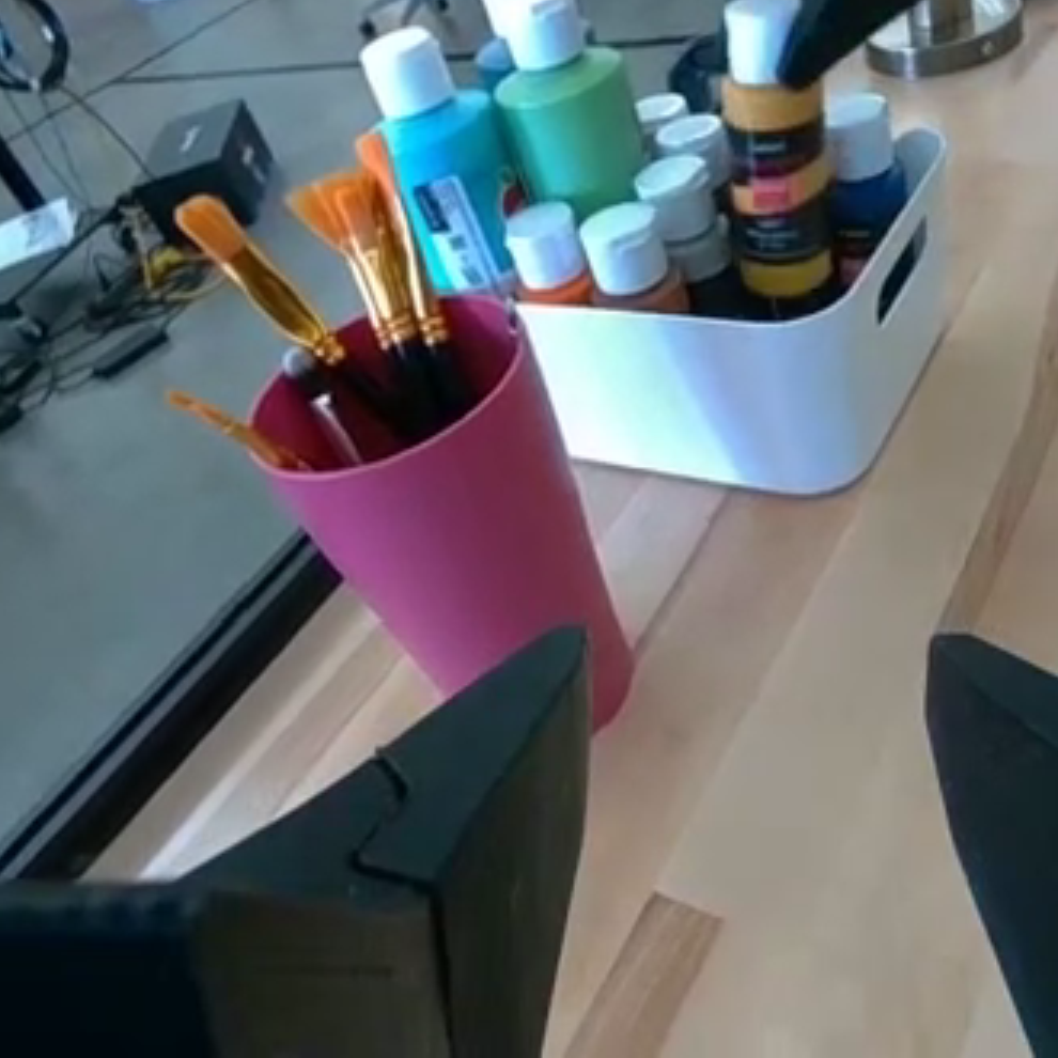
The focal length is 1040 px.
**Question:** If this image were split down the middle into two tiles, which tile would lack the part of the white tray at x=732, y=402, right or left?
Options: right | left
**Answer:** left

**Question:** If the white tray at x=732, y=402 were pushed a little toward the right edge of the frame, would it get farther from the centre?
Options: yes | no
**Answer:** yes

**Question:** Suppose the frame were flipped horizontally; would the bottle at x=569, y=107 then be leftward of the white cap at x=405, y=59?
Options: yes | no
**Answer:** yes

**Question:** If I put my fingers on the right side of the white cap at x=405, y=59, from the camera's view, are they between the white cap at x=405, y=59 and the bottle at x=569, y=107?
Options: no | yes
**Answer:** yes

